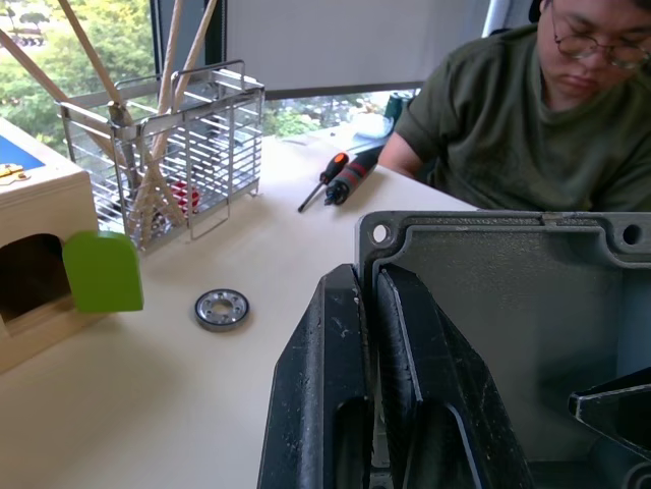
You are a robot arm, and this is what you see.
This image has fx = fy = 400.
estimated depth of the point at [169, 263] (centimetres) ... 38.7
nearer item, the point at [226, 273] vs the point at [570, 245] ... point at [570, 245]
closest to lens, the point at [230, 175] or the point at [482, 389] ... point at [482, 389]
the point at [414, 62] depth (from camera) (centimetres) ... 94.6
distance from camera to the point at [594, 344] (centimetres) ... 11.3
